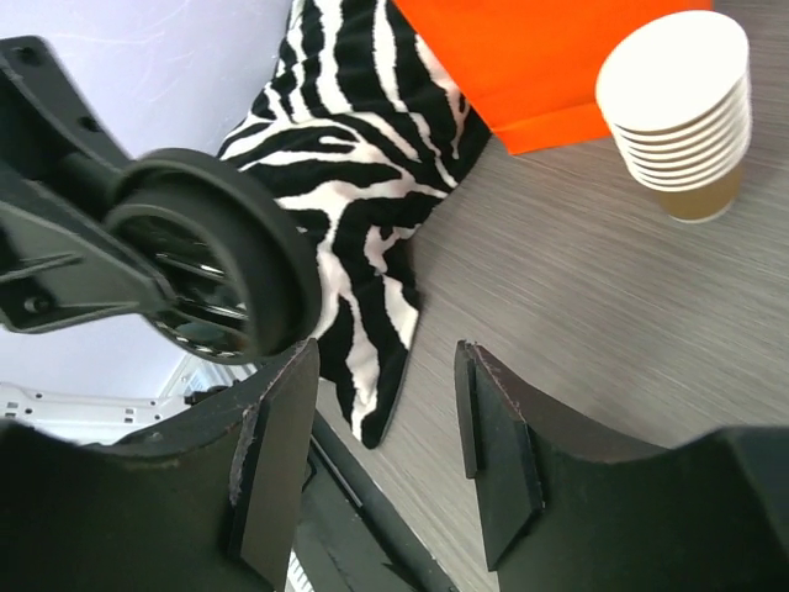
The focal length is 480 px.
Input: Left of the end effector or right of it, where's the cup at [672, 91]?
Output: In this image, the cup at [672, 91] sits on the gripper's right.
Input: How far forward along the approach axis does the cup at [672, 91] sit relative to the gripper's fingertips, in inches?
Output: The cup at [672, 91] lies ahead of the gripper tips, along the gripper axis, by 8.8 inches.
